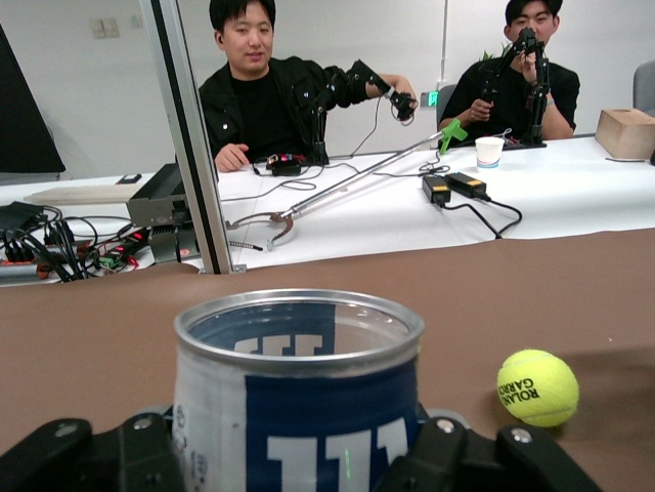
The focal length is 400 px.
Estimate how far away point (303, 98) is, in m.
1.439
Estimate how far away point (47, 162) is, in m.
0.824
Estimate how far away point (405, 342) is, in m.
0.098
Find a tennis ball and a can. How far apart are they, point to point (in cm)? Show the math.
Tennis ball: pixel (537, 384), depth ~ 34.7 cm
Can: pixel (297, 399), depth ~ 8.5 cm
Gap across the image ~ 20.9 cm
Depth gap = 34.7 - 8.5 = 26.2 cm
Distance = sqrt(gap across the image**2 + depth gap**2) = sqrt(20.9**2 + 26.2**2) = 33.5 cm
